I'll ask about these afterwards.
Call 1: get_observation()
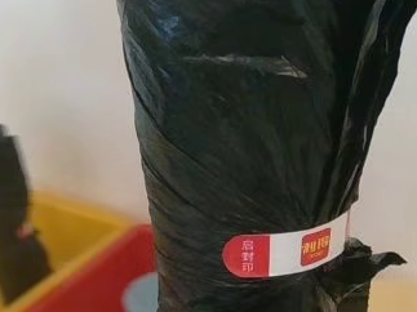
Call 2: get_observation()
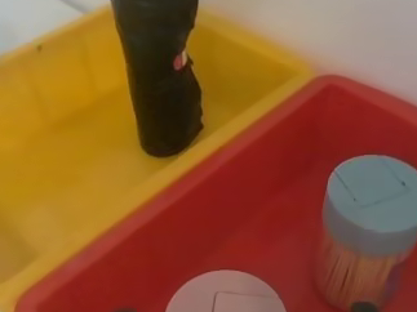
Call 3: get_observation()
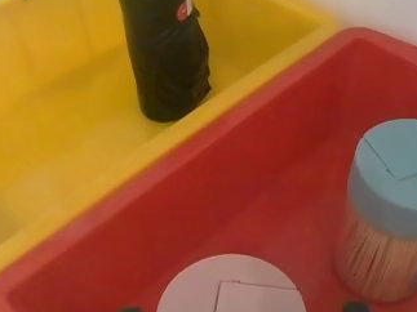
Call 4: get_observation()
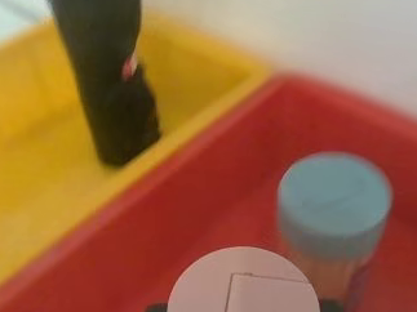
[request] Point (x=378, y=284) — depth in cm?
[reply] 26.9
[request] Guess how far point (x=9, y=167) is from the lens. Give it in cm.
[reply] 36.5
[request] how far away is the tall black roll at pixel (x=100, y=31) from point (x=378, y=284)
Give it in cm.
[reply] 20.5
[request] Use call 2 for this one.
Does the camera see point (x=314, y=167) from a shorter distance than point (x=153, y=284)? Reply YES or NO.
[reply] NO.
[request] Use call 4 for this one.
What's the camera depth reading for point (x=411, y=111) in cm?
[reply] 28.7
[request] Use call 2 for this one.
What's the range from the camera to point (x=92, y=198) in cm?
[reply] 35.7
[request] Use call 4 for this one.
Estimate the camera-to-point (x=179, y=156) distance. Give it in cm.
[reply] 26.6
